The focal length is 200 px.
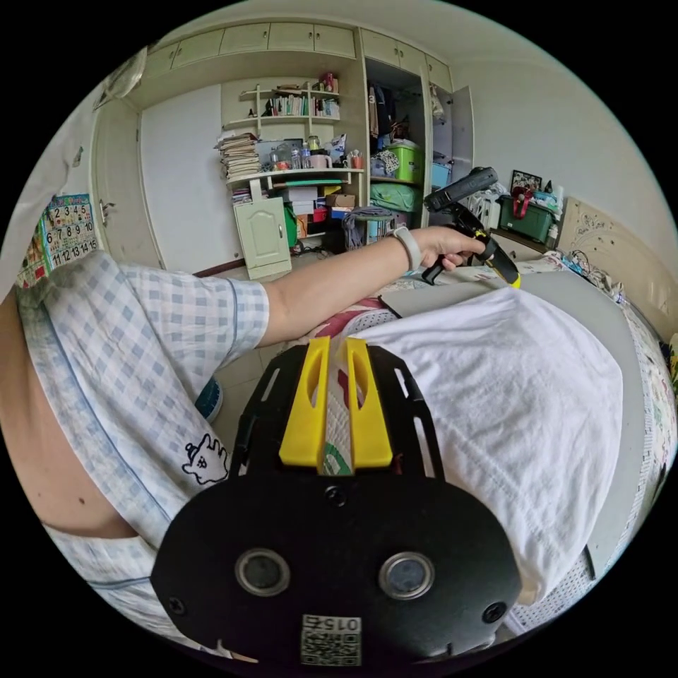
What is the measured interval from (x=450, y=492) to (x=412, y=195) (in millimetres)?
2748

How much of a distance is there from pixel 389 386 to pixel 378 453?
0.032m

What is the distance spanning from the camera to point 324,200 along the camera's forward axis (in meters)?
2.021

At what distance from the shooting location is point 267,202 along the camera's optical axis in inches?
60.25

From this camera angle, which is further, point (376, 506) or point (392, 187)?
point (392, 187)

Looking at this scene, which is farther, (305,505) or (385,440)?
(385,440)

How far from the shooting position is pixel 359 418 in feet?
0.234

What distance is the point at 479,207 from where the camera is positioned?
1390 millimetres

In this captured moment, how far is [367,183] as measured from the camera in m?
1.678

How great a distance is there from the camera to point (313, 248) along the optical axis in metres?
2.540

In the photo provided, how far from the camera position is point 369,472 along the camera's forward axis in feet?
0.190

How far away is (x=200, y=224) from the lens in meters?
1.785

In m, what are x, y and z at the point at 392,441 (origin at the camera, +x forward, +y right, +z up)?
(0.064, 0.018, -0.034)

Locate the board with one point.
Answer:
(621, 332)

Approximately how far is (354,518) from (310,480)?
0.64 inches

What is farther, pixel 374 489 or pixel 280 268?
pixel 280 268

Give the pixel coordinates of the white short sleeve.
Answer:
[508, 395]

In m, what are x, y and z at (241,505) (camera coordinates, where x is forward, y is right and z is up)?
(0.040, -0.027, -0.044)

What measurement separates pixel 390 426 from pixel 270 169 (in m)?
2.326
